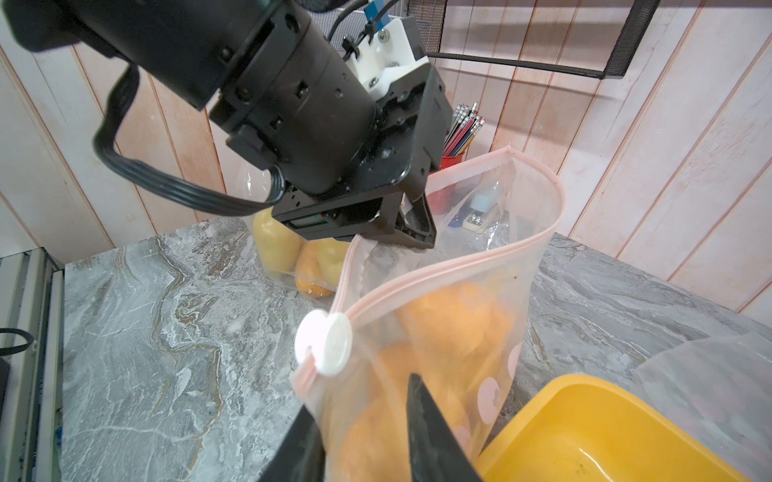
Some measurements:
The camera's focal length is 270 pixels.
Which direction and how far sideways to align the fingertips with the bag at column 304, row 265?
left: 0.083 m
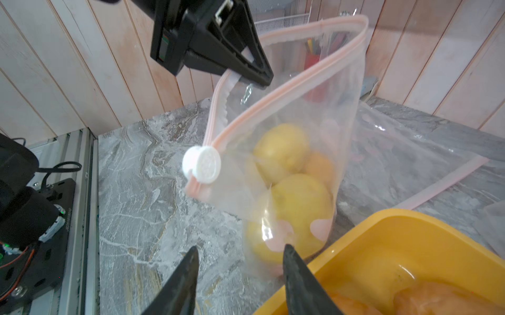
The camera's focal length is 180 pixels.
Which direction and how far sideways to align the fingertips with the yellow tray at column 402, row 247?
right: 0.179 m
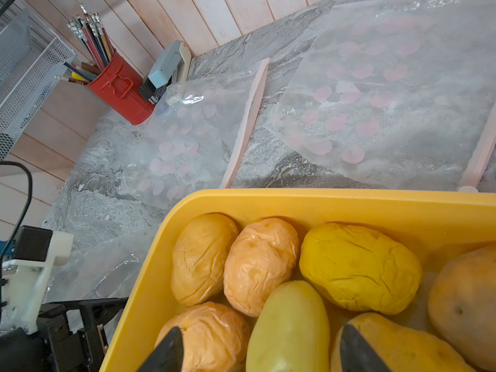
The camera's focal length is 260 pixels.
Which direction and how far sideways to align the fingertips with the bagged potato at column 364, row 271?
right: 0.069 m
